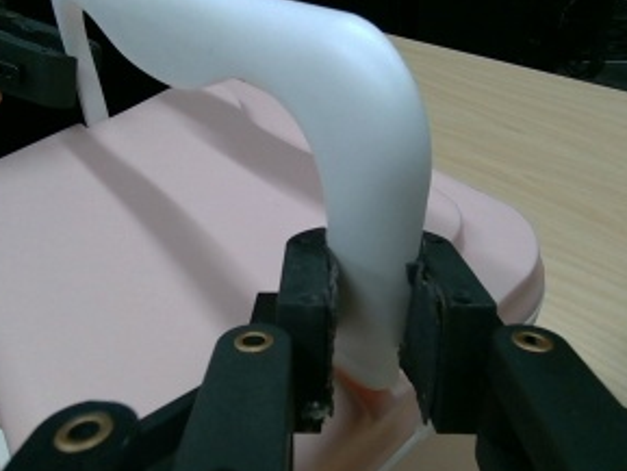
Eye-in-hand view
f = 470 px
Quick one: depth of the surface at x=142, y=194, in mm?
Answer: 196 mm
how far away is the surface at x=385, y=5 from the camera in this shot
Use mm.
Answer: 1499 mm
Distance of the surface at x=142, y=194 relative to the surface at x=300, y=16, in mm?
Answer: 135 mm
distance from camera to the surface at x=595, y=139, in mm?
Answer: 400 mm
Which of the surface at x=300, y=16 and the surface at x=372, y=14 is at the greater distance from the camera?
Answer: The surface at x=372, y=14
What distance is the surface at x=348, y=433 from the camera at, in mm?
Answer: 93 mm
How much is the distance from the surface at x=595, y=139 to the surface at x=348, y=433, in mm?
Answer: 405 mm
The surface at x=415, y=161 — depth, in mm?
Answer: 82 mm
